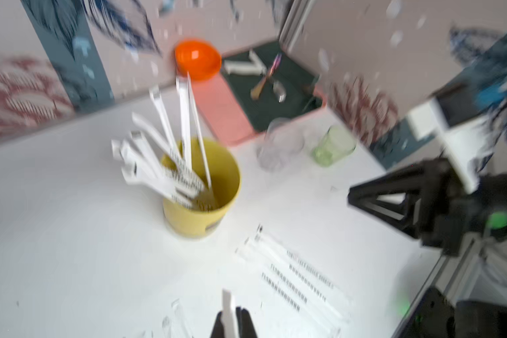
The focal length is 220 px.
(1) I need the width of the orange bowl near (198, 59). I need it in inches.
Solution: 4.5 in
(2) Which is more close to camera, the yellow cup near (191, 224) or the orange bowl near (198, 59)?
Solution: the yellow cup
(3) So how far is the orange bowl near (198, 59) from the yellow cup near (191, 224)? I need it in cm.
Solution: 44.6 cm
